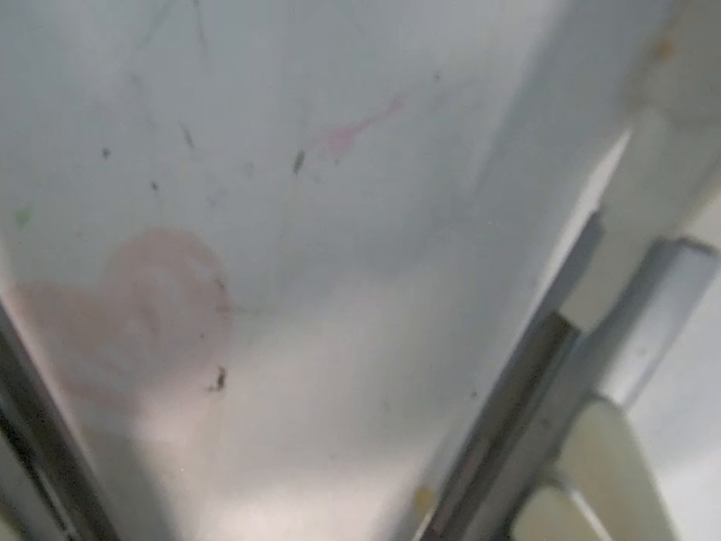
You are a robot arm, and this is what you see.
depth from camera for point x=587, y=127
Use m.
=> 0.08 meters.
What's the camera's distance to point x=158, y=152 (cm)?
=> 7 centimeters.
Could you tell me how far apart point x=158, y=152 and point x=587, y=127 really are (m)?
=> 0.06 meters.
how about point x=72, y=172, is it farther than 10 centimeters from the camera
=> No.
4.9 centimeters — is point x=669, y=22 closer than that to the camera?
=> No.
